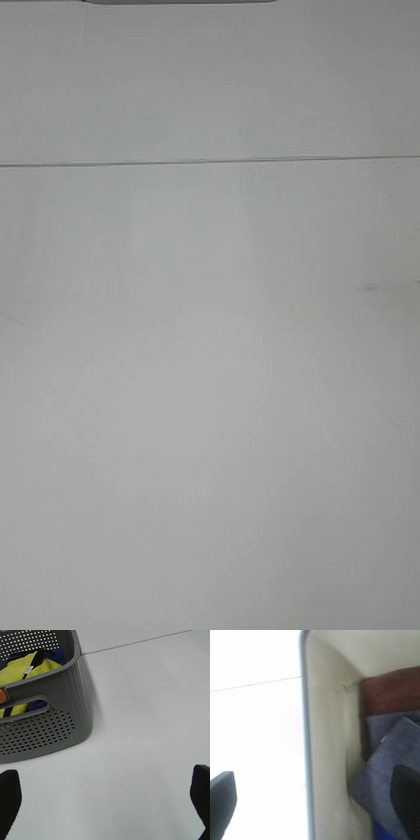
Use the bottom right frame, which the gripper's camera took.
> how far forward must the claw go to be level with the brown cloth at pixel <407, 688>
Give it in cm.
approx. 27.4 cm
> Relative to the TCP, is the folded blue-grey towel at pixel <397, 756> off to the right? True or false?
true
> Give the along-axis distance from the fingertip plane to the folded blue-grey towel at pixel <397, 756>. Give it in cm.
approx. 19.2 cm
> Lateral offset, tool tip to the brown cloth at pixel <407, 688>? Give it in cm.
right 17.2 cm
